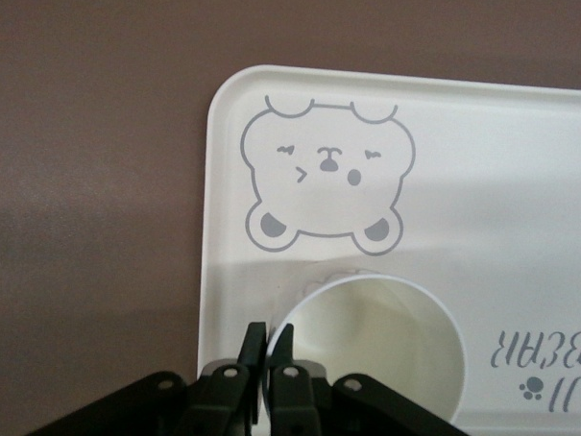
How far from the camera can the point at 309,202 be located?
220mm

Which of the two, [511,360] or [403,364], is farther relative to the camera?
[511,360]

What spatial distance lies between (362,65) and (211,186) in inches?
4.53

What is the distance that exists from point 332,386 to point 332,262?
112mm

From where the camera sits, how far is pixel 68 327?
0.22 m

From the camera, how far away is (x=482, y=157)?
8.94 inches

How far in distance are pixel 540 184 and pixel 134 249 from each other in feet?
0.82

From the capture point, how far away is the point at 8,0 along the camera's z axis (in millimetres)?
208

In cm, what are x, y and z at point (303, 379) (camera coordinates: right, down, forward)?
(0.4, 5.1, 11.7)

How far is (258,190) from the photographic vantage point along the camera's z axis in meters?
0.22

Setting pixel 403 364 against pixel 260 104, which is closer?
pixel 403 364

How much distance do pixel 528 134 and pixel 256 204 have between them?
174 mm

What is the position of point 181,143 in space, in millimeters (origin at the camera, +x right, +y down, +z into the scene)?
(-63, -43, 217)

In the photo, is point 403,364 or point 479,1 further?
point 479,1

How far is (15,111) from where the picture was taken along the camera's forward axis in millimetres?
210

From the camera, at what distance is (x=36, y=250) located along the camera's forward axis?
214 millimetres

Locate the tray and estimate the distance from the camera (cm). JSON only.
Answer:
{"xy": [511, 175], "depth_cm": 22.9}

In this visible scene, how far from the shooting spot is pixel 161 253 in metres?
0.22
